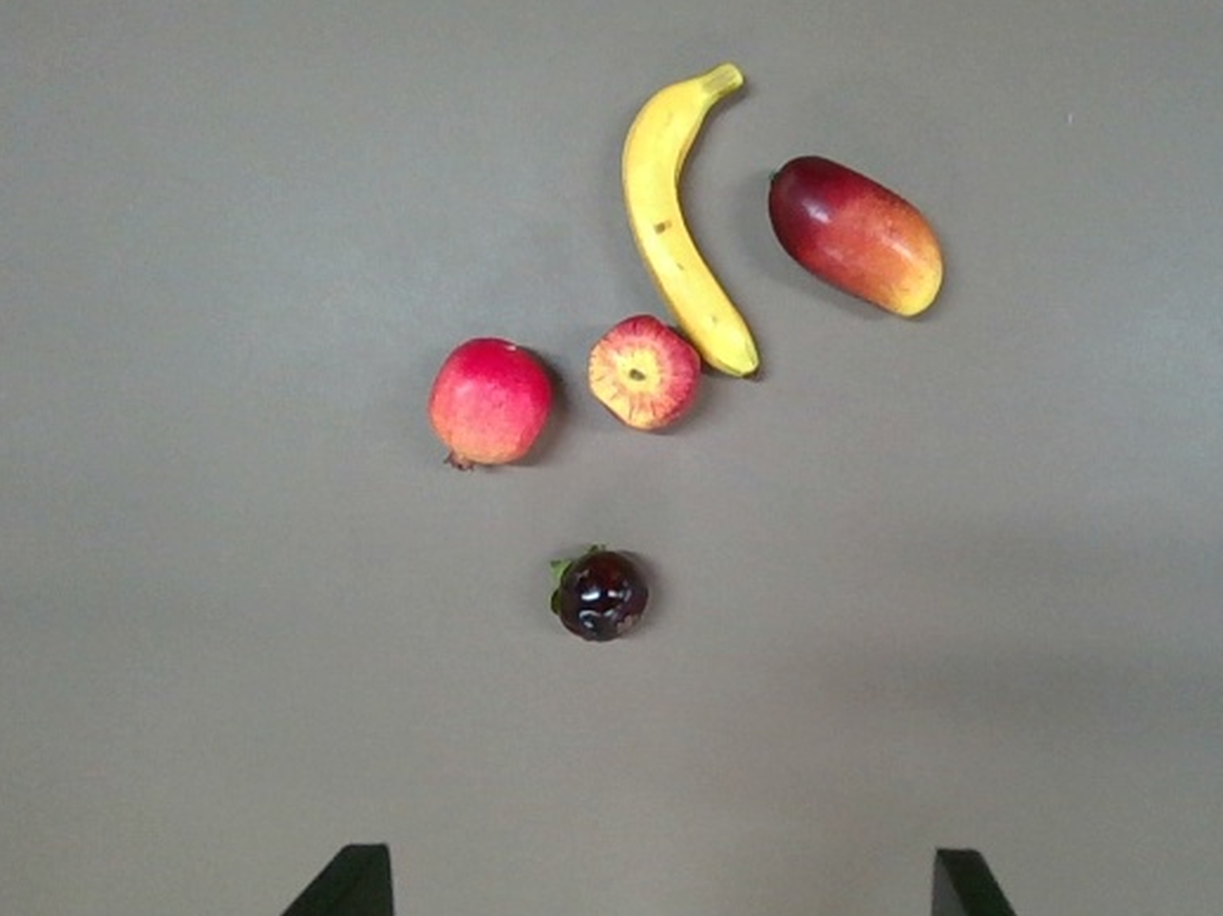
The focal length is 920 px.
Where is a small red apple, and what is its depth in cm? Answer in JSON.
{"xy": [646, 368], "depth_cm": 55.4}
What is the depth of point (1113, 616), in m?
0.624
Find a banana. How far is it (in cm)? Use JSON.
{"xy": [661, 136], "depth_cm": 55.8}
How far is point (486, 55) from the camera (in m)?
0.591
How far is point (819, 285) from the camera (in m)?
0.602
